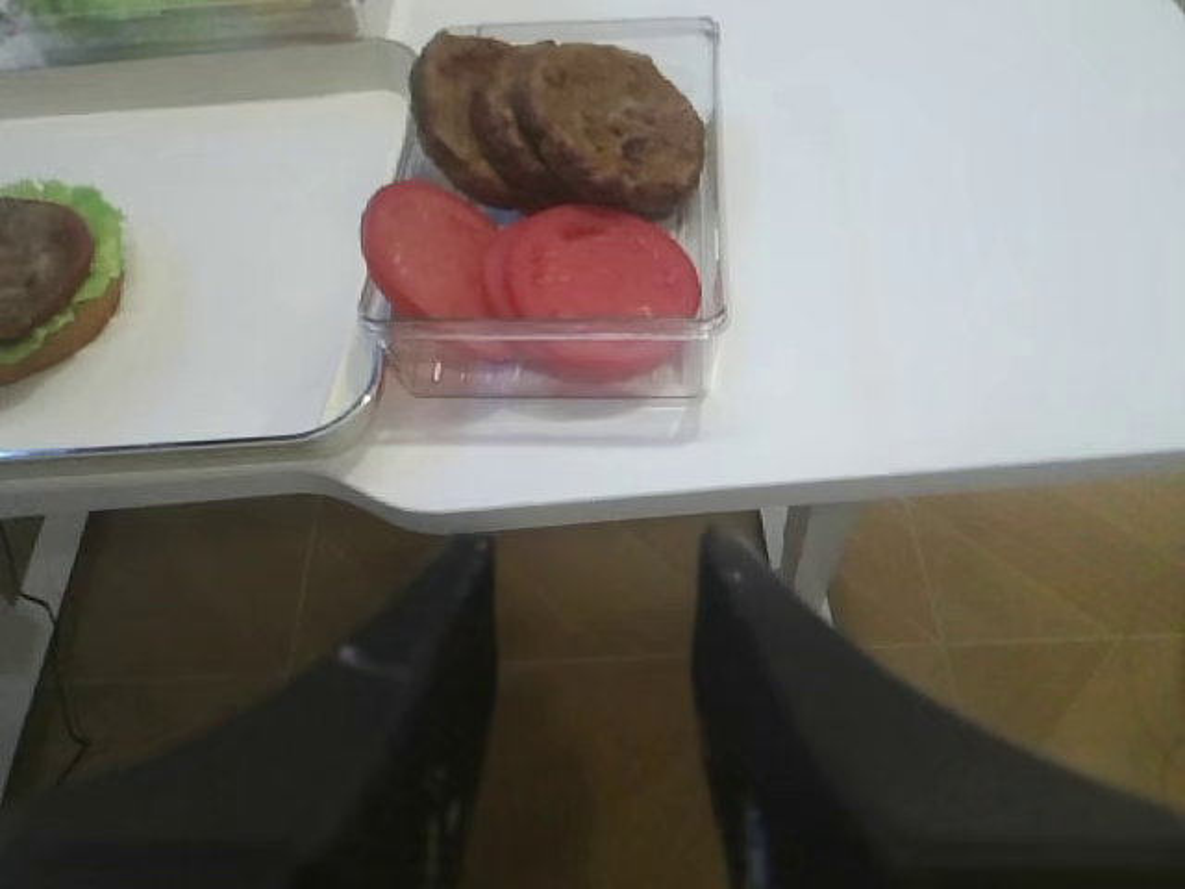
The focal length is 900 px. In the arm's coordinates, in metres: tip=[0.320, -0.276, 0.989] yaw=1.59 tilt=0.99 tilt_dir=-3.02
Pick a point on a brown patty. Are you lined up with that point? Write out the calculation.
Brown patty: pixel (611, 125)
Where the gripper would land if lowered straight down: (676, 838)
Offset right in the image: about -0.012 m
Offset up in the image: about 0.277 m
Image right, in the arm's axes = (cos(yaw), sin(yaw)) = (cos(1.59), sin(1.59)) = (-0.019, 1.000)
Image up, in the arm's axes = (-sin(yaw), cos(yaw)) = (-1.000, -0.019)
Move = offset right * image right + offset up * image up = -0.012 * (-0.019, 1.000) + 0.277 * (-1.000, -0.019) = (-0.277, -0.017) m
Goal = tip + move = (0.320, -0.276) + (-0.277, -0.017) = (0.043, -0.293) m
Distance to move = sqrt((-0.277)^2 + (-0.017)^2) = 0.278 m
Lined up (within 0.02 m)? 0.278 >= 0.02, so no
